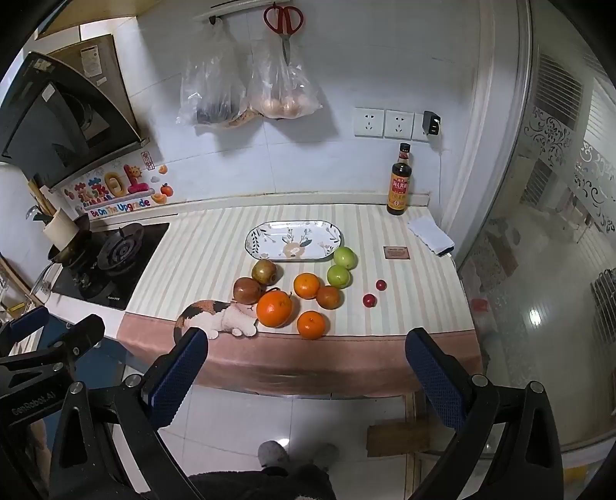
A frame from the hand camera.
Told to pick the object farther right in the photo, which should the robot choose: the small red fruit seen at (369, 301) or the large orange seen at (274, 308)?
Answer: the small red fruit
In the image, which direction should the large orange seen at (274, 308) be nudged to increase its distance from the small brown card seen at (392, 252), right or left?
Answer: left
